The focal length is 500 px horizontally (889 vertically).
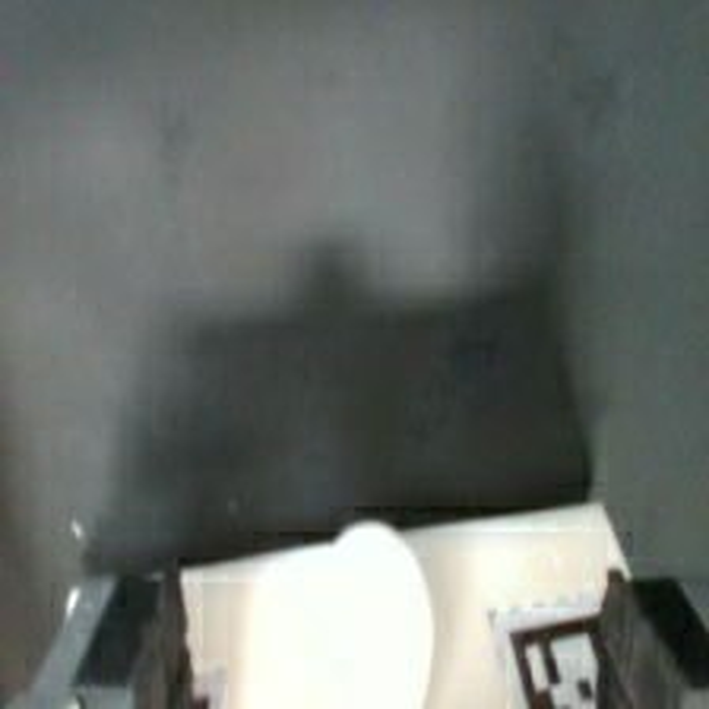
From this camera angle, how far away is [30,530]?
9.4 cm

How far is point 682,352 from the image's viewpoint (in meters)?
0.105

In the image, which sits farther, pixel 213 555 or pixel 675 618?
pixel 213 555

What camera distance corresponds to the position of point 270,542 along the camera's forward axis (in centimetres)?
10.5

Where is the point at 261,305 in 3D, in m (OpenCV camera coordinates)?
(-0.017, -0.004, 0.086)

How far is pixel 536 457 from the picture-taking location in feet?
0.355

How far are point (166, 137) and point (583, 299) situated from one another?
2.99 inches

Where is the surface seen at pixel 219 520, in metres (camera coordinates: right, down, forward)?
(-0.028, 0.019, 0.100)

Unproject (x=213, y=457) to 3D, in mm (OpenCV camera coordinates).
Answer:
(-28, 12, 95)

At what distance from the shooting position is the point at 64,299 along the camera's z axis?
80mm

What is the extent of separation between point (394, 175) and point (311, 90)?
0.016 metres

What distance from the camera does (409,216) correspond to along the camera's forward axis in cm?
8.5

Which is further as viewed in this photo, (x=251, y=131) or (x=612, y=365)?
(x=612, y=365)

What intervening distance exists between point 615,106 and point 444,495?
0.053 m

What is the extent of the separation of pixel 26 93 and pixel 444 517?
87 mm

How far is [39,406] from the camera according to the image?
8.6cm

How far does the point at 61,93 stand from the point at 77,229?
0.012 metres

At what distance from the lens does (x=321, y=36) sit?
2.86 inches

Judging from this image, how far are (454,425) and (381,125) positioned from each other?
0.040 meters

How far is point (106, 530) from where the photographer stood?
0.097 m
